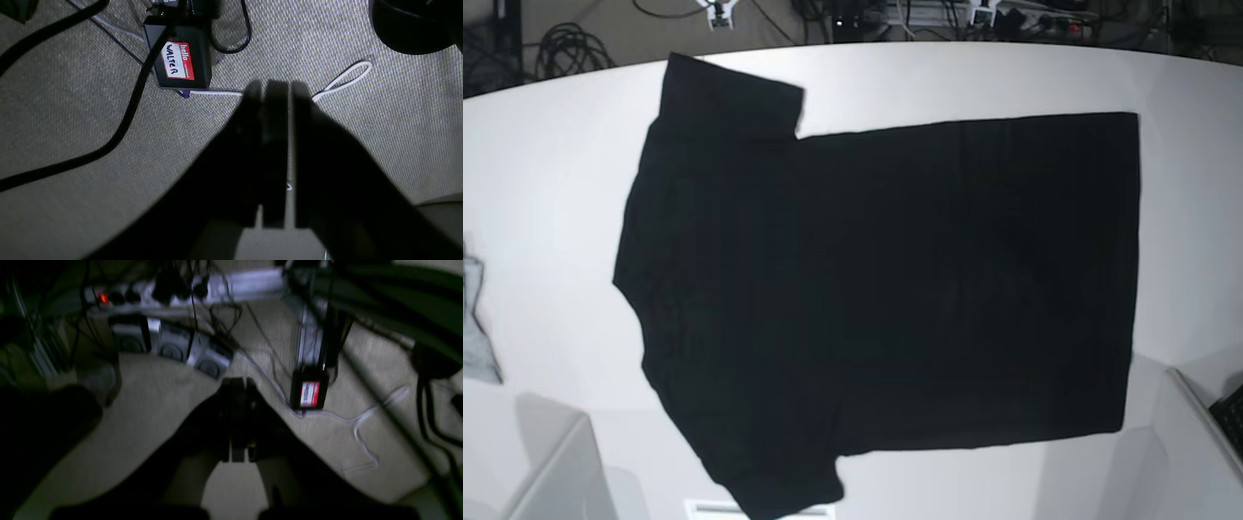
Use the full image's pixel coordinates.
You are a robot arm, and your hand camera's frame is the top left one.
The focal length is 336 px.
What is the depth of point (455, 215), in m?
1.104
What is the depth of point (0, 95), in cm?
74.0
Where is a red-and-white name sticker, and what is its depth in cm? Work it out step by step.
Position in the image: (177, 61)
Edges: (175, 41), (179, 79)
Apparent size = sqrt((179 - 175)**2 + (79 - 41)**2) = 38 px
True size ~ 7.0 cm
Distance from the camera = focal length * true size / apparent size = 336 * 7.0 / 38 = 61.9 cm
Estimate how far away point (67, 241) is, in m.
1.244
